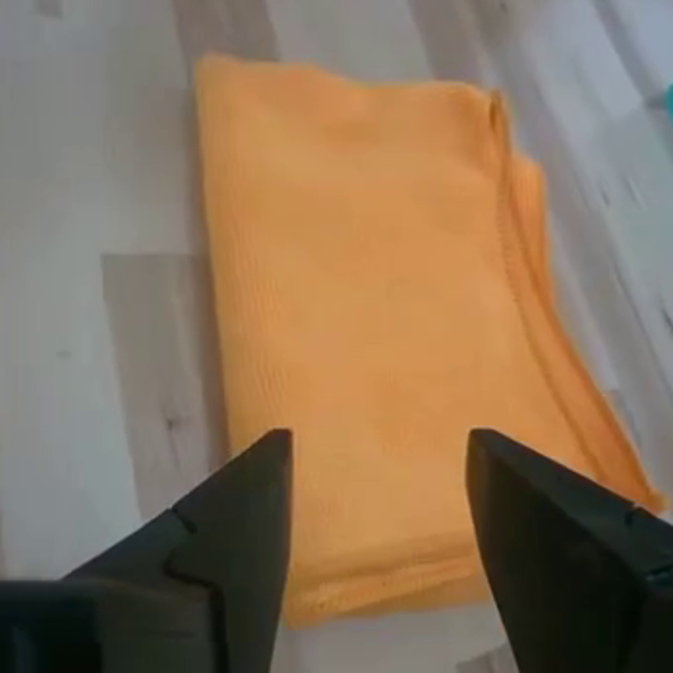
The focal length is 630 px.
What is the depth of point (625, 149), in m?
0.37
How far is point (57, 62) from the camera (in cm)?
22.3
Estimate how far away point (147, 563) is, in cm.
6.1
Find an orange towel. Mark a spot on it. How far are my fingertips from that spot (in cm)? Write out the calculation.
Where the fingertips would meet: at (382, 451), depth ~ 10.9 cm
Orange towel: at (393, 341), depth ~ 23.5 cm
Forward = object depth - fingertip depth = 23.5 - 10.9 = 12.6 cm
Right of the fingertips ~ 1.7 cm
Down from the fingertips ~ -2.0 cm
Total distance = sqrt(forward**2 + right**2 + down**2) = sqrt(12.6**2 + 1.7**2 + (-2.0)**2) = 12.9 cm
